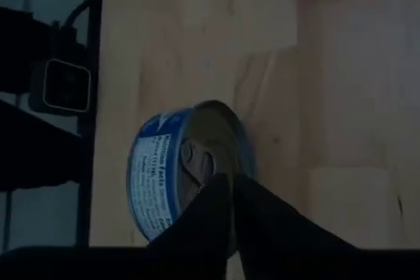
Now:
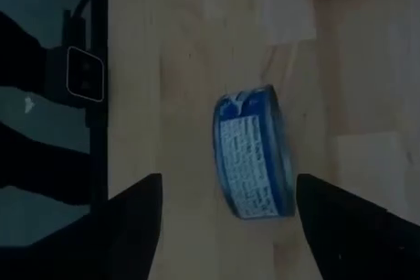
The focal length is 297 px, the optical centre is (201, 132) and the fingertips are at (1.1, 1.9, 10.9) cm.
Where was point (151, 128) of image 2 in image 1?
[129, 136]
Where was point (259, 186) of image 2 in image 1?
[162, 216]
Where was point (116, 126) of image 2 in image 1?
[101, 129]
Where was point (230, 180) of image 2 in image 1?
[135, 205]
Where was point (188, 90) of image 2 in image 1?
[163, 100]
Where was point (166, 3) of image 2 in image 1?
[152, 9]
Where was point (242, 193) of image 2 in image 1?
[148, 222]
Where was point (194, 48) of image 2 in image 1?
[172, 57]
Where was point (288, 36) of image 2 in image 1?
[267, 43]
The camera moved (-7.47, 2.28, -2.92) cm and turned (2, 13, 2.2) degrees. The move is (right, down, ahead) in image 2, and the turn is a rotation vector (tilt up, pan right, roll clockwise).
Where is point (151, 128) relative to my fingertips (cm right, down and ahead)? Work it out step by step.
In image 1: (129, 136)
Lens distortion: small
Without the rotation = (129, 136) rotated by (-2, -13, -2.2) degrees = (52, 152)
Disparity in x = 52 - 151 = -99 px
Pixels from centre = 52 - 201 = -149 px
Depth = (focal length * move right - pixels from centre * move ahead) / disparity = (297 * (-7.47) - (-149) * (-2.92)) / (-99) = (-2218.59 - 435.08) / (-99) = -2653.67 / (-99) = 26.8 cm
Right of the camera = (x - centre x) * depth / focal length = (151 - 201) * 26.8 / 297 = -4.5 cm
Down from the camera = (y - centre y) * depth / focal length = (128 - 132) * 26.8 / 297 = -0.4 cm
Offset = (right, down, depth) - fingertips = (-4.5, -0.4, 26.8) - (1.1, 1.9, 10.9) = (-5.6, -2.3, 15.9) cm
Is that point where the fingertips would close? no
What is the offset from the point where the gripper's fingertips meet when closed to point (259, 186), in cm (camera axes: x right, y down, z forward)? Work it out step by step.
In image 1: (162, 216)
Lens distortion: small
Without the rotation = (162, 216) rotated by (-2, -13, -2.2) degrees = (93, 235)
Disparity in x = 93 - 259 = -166 px
Pixels from centre = 93 - 201 = -108 px
Depth = (focal length * move right - pixels from centre * move ahead) / disparity = (297 * (-7.47) - (-108) * (-2.92)) / (-166) = (-2218.59 - 315.36) / (-166) = -2533.95 / (-166) = 15.3 cm
Right of the camera = (x - centre x) * depth / focal length = (259 - 201) * 15.3 / 297 = 3.0 cm
Down from the camera = (y - centre y) * depth / focal length = (186 - 132) * 15.3 / 297 = 2.8 cm
Offset = (right, down, depth) - fingertips = (3.0, 2.8, 15.3) - (1.1, 1.9, 10.9) = (1.9, 0.9, 4.4) cm
Is that point where the fingertips would close? no
